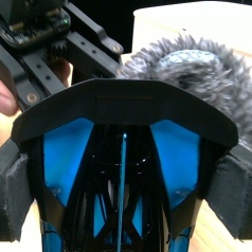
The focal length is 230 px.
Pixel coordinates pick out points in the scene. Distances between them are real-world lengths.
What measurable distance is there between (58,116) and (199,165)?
0.049 m

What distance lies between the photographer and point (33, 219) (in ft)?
0.708

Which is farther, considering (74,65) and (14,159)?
(74,65)

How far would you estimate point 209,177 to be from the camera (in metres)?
0.085

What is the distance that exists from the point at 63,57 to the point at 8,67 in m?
0.047

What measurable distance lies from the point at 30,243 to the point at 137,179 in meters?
0.171

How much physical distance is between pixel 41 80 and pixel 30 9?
0.045 meters

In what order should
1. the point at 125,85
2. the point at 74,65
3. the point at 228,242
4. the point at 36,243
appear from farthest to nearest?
the point at 228,242, the point at 36,243, the point at 74,65, the point at 125,85

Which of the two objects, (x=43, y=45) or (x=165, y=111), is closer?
(x=165, y=111)

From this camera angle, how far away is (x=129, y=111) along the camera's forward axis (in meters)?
0.067

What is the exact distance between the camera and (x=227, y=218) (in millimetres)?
80

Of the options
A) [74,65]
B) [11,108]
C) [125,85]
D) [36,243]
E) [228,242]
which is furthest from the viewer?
[228,242]

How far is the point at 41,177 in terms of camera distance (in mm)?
74

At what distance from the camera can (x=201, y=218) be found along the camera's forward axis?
240mm

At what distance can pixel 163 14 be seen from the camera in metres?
0.340

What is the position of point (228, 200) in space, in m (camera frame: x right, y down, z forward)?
(0.033, 0.024, 0.079)

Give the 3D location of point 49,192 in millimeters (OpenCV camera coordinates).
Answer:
(-26, 23, 76)

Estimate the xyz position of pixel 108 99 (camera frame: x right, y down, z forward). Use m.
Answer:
(-0.005, -0.008, 0.065)

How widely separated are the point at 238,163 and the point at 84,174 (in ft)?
0.159

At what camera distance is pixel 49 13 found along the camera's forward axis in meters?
0.146

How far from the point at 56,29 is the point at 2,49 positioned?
38 mm

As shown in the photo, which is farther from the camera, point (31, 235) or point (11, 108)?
point (31, 235)

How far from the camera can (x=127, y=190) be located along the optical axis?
82 mm
